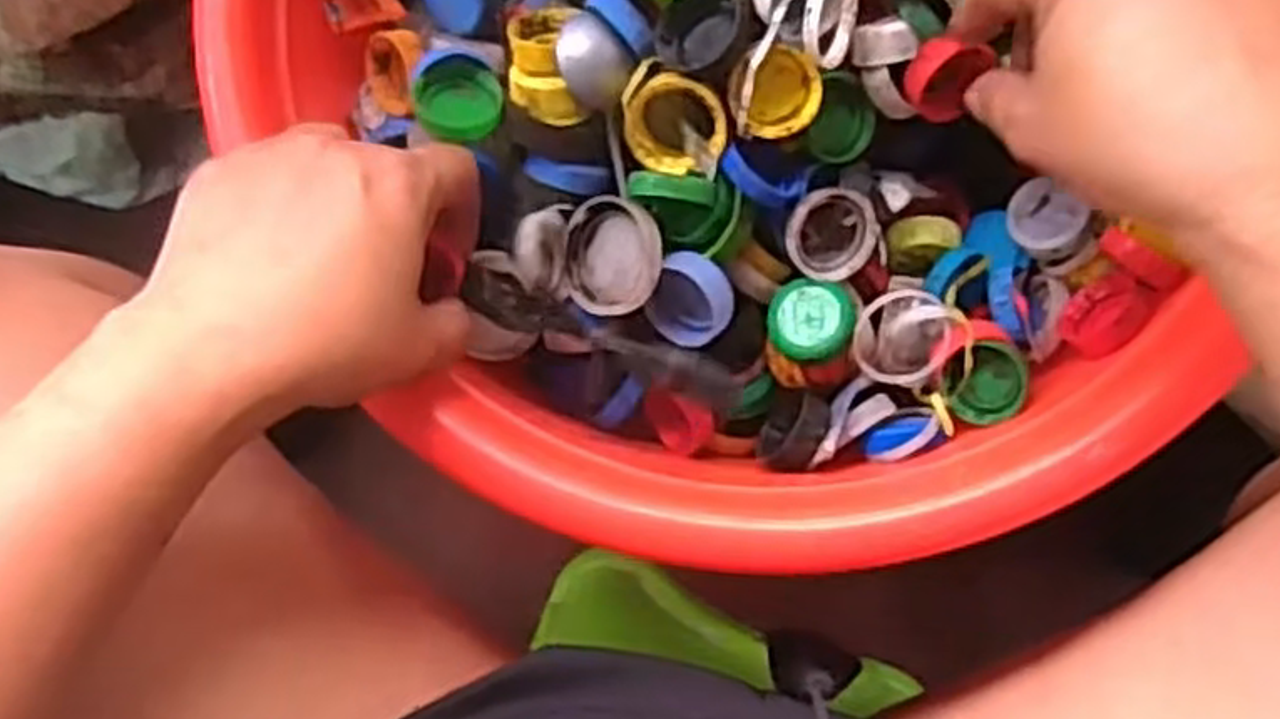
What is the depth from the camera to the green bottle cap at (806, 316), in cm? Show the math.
Opposite edges: (766, 321), (856, 321)
True size across the view ≈ 3.2 cm
Apparent size = 856 - 766 = 90 px
Focal length ≈ 1190 px
Depth = focal length · true size / apparent size = 1190 · 3.2 / 90 = 42.3 cm
